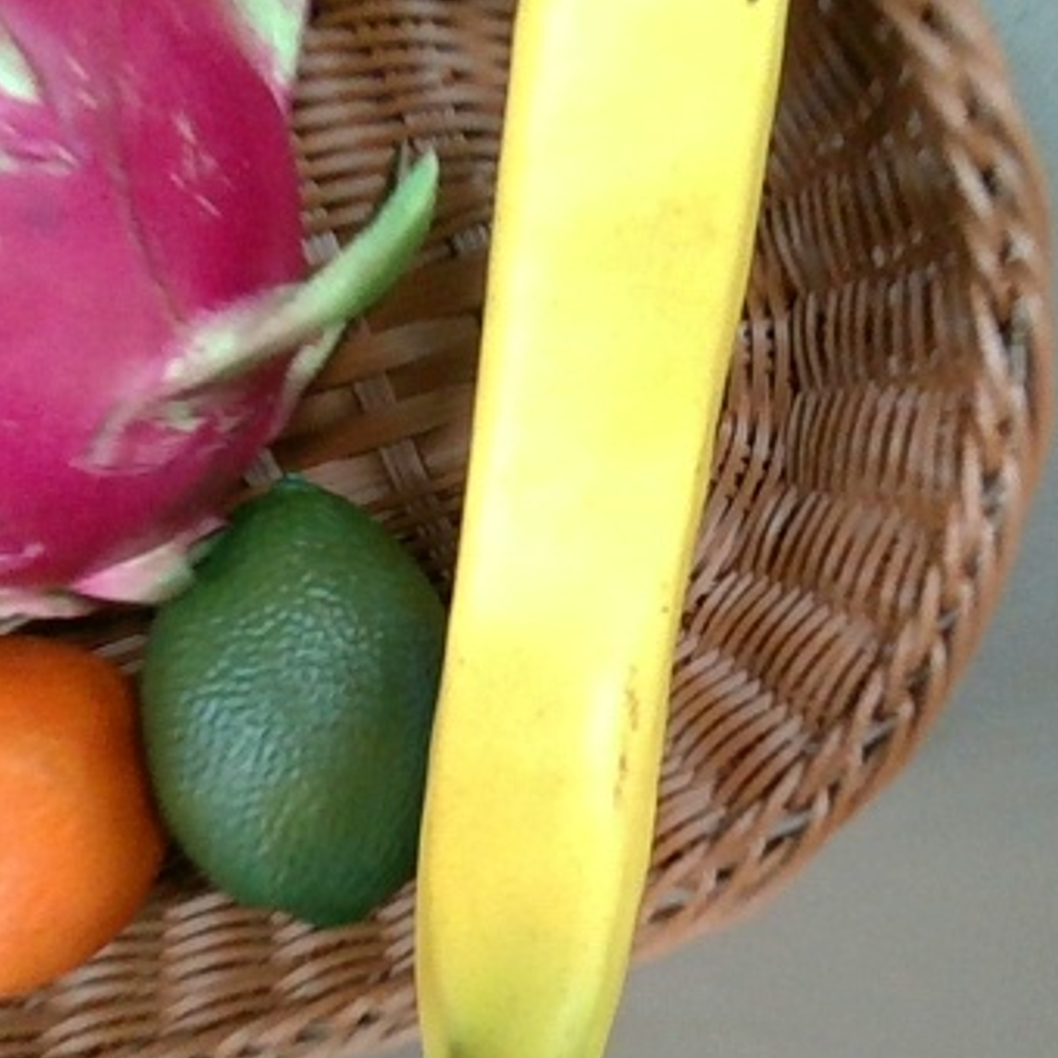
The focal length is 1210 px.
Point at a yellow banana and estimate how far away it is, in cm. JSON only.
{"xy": [648, 48], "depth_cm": 14.1}
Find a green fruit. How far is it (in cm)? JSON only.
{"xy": [294, 664], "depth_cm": 21.7}
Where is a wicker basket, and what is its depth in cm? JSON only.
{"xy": [888, 396], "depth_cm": 23.6}
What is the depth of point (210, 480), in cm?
19.9
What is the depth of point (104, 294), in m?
0.162
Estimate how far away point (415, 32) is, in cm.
23.9
